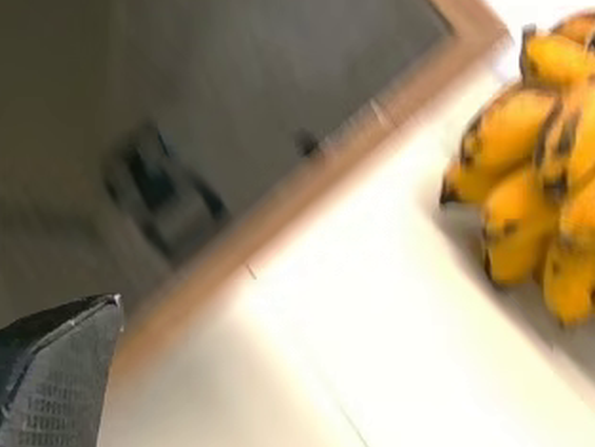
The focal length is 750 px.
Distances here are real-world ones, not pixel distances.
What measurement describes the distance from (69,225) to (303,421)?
0.151 meters

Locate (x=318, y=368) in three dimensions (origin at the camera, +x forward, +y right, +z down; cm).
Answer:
(32.7, 1.0, 6.4)

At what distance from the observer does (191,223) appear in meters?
0.185

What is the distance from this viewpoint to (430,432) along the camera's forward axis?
13.25 inches

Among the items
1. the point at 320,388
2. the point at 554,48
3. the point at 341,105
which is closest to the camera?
the point at 341,105

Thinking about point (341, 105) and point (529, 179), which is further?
point (529, 179)

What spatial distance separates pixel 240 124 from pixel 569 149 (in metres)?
0.244

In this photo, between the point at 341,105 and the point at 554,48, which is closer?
the point at 341,105

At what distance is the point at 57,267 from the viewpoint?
18.9 cm

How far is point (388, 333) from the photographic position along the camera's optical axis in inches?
14.68

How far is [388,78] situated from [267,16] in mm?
33

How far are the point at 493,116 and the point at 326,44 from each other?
0.251 metres

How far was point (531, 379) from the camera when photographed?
16.21 inches

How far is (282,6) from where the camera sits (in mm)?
182

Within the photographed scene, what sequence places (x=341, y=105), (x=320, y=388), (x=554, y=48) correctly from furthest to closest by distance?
(x=554, y=48) → (x=320, y=388) → (x=341, y=105)

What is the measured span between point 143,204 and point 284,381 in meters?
0.148

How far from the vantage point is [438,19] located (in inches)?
7.14

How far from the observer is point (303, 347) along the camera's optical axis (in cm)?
33.2

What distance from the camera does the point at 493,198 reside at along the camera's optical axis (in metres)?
0.413

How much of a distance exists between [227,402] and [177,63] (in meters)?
0.152

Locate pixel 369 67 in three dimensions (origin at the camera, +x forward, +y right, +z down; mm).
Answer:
(181, 18, -37)

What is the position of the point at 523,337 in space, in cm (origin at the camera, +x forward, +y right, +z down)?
(43.7, 13.4, 6.7)
